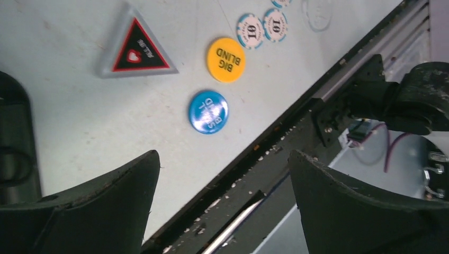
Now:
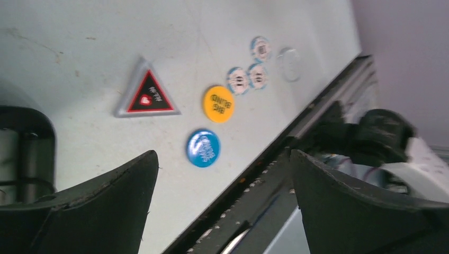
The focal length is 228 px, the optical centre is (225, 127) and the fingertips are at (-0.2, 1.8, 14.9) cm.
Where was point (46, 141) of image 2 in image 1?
[18, 107]
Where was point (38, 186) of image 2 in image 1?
[15, 157]
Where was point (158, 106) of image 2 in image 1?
[151, 64]
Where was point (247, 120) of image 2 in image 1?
[261, 79]
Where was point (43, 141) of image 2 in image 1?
[13, 106]
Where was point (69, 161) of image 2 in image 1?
[51, 128]
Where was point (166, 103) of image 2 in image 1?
[160, 60]
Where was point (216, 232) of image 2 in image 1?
[225, 202]
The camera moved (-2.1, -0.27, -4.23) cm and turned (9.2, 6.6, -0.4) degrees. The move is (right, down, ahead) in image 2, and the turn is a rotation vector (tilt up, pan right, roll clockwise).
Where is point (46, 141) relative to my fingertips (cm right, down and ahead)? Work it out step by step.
In image 1: (18, 107)
Lens distortion: small
With the camera's turn undone = (18, 107) rotated by (-9.2, -6.6, 0.4) degrees = (-35, 142)
Shift in x = -35 - 46 = -81 px
Pixels from centre = -35 - 225 = -260 px
Depth = (focal length · move right - pixels from centre · move ahead) / shift = (228 · (-2.1) - (-260) · (-4.23)) / (-81) = (-478.8 - 1099.8) / (-81) = -1578.6 / (-81) = 19.5 cm
Right of the camera ≈ -15.5 cm
Down from the camera ≈ 1.2 cm
From the fingertips = (right, down, depth) - fingertips = (-15.5, 1.2, 19.5) - (-0.2, 1.8, 14.9) = (-15.3, -0.6, 4.6) cm
If I closed now, would that point be between the fingertips? no
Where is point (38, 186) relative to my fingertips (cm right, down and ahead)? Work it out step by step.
In image 1: (15, 157)
Lens distortion: small
With the camera's turn undone = (15, 157) rotated by (-9.2, -6.6, 0.4) degrees = (-50, 200)
Shift in x = -50 - 38 = -88 px
Pixels from centre = -50 - 225 = -275 px
Depth = (focal length · move right - pixels from centre · move ahead) / shift = (228 · (-2.1) - (-275) · (-4.23)) / (-88) = (-478.8 - 1163.25) / (-88) = -1642.05 / (-88) = 18.7 cm
Right of the camera ≈ -15.6 cm
Down from the camera ≈ 4.9 cm
From the fingertips = (right, down, depth) - fingertips = (-15.6, 4.9, 18.7) - (-0.2, 1.8, 14.9) = (-15.4, 3.1, 3.8) cm
If I closed now, would that point be between the fingertips? no
